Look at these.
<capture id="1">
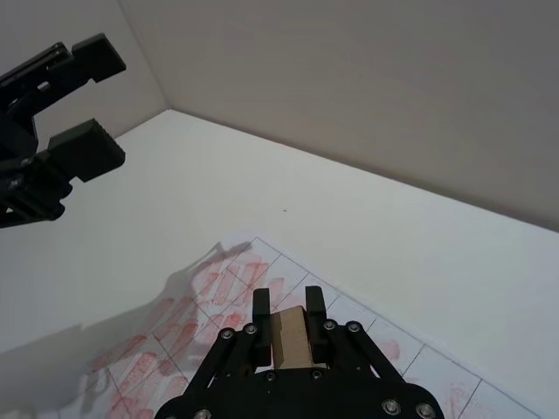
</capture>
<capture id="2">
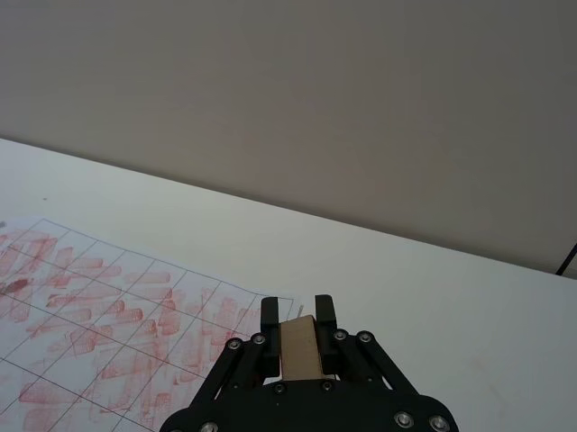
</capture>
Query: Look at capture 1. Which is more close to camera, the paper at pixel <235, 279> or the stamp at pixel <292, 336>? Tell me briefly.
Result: The stamp, it seems.
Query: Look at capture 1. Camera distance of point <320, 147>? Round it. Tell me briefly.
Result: Roughly 15 in from the viewpoint.
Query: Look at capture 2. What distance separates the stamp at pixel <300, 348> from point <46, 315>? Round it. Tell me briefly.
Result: Straight line: 9 in.
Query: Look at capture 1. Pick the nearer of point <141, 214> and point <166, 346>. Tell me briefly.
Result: Point <166, 346>.
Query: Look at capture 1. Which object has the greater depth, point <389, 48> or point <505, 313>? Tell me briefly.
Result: My answer is point <389, 48>.
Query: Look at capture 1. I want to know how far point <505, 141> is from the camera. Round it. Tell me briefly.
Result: Around 9 in.
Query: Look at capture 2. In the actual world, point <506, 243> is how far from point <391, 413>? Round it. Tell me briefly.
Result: About 12 in apart.
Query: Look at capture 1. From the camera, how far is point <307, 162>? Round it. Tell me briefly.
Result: The camera is 14 in from point <307, 162>.
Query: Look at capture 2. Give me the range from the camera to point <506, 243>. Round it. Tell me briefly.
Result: Somewhere near 13 in.
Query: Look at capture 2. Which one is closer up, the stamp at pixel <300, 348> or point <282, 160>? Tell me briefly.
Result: Going with the stamp at pixel <300, 348>.
